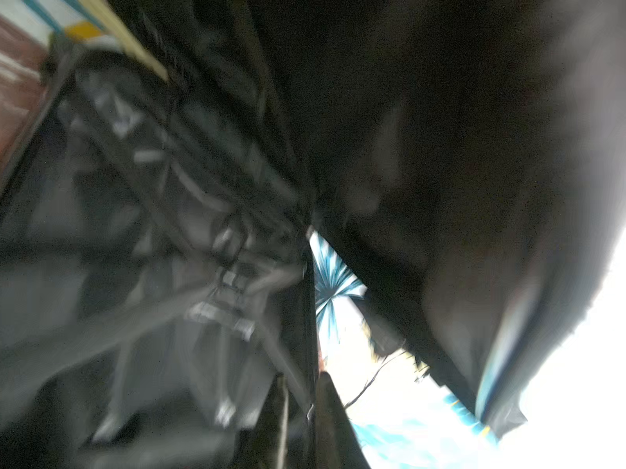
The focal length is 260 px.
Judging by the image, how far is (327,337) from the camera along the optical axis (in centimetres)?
81.8

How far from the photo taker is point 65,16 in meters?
0.29

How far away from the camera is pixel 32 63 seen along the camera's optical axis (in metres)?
0.26

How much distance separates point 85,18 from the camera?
30.2 cm

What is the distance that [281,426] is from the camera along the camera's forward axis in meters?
0.07

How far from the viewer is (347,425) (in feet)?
0.23

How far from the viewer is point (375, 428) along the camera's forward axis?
71.8 centimetres

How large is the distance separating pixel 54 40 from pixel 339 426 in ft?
1.53

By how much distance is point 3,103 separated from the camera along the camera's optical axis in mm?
232

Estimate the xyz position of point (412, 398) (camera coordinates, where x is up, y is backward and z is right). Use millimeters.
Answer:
(-402, -699, 257)

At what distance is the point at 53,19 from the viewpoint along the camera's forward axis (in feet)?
0.96

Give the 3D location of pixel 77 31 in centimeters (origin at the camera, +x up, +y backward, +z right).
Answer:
(23.5, -30.9, -29.0)

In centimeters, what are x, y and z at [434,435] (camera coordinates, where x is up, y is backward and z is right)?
(-46.7, -66.6, 30.0)
